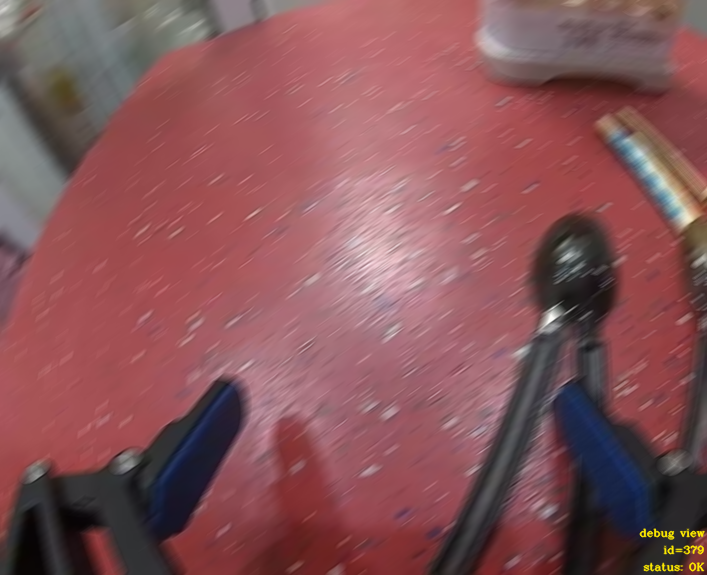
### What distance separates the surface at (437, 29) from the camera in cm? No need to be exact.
Approx. 28 centimeters

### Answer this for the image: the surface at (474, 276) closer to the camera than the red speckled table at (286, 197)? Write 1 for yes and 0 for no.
1

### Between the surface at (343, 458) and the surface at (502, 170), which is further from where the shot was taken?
The surface at (502, 170)

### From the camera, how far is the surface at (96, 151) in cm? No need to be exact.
Approx. 32 centimeters

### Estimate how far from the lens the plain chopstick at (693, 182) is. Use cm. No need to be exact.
Approx. 13 centimeters

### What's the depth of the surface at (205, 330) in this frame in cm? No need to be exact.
Approx. 16 centimeters

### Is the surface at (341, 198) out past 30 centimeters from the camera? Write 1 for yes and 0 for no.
0

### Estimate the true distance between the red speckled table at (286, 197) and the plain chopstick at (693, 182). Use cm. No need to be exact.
Approx. 22 centimeters

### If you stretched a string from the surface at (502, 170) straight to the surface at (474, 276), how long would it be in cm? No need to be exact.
Approx. 6 centimeters

